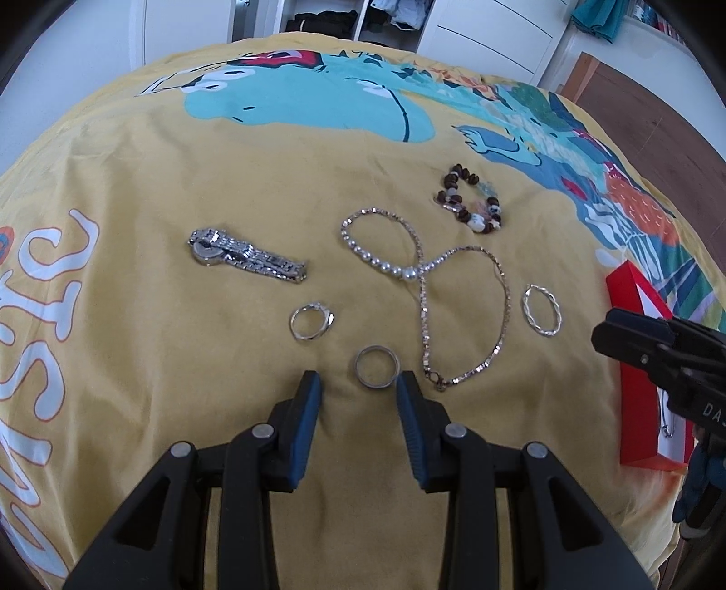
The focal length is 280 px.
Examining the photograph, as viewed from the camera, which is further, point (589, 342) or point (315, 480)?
point (589, 342)

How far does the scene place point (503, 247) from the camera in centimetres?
19.0

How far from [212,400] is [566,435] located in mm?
194

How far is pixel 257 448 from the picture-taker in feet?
0.23

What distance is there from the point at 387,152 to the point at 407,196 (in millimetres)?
59

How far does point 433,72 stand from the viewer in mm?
556

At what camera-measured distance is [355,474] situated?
9.8 cm

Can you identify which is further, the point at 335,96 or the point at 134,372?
the point at 335,96

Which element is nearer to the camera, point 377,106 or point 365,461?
point 365,461

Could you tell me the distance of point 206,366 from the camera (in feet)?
0.35

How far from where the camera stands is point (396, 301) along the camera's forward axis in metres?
0.14

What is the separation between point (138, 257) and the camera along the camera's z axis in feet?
0.39

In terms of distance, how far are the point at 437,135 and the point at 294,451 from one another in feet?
1.07

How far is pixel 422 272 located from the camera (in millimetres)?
156

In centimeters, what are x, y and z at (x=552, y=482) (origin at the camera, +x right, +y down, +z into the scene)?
(5.3, 4.8, 5.0)

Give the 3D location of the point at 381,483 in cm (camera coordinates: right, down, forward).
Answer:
(0.9, 7.3, 9.8)

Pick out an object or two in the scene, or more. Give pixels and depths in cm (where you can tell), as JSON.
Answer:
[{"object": "bed", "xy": [135, 190], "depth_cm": 14.0}, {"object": "plain ring", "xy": [376, 367]}, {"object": "silver watch", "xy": [247, 257], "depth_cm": 13.8}, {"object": "long necklace", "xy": [426, 290]}]

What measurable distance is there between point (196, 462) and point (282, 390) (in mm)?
50
